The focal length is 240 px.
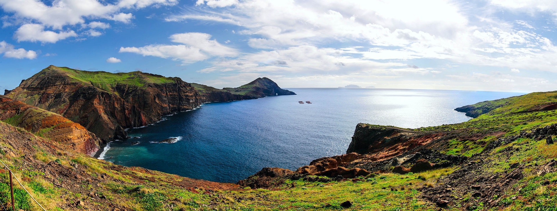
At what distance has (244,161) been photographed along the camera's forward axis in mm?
64938

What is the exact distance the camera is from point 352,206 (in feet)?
71.0

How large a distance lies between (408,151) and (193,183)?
39431 mm

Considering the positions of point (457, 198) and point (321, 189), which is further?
point (321, 189)

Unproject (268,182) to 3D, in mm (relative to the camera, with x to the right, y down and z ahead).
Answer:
(-1772, 14093, 42875)

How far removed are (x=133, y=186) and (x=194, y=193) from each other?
6.42 meters

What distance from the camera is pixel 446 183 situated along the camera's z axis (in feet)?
71.0

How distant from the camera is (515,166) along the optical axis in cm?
1861

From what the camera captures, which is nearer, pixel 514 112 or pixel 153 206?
pixel 153 206

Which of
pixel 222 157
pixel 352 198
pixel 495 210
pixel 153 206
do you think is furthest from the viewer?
pixel 222 157

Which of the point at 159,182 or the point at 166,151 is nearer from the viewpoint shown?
the point at 159,182

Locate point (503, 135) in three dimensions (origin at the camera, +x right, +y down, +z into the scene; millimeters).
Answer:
(34270, 4535, 35875)

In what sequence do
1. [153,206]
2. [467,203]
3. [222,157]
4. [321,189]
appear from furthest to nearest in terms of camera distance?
1. [222,157]
2. [321,189]
3. [153,206]
4. [467,203]

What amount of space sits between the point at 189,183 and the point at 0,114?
233 feet

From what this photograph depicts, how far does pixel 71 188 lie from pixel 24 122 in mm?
69738

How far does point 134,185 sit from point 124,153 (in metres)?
53.7

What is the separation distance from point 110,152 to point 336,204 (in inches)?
2948

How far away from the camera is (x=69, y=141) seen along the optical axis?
209 ft

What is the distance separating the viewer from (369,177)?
3462cm

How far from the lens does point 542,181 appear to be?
45.8 ft

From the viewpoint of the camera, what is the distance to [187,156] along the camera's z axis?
225ft

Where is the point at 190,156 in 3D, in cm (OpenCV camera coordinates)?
(-2538, 1485, 6781)

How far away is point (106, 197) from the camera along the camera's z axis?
19375mm
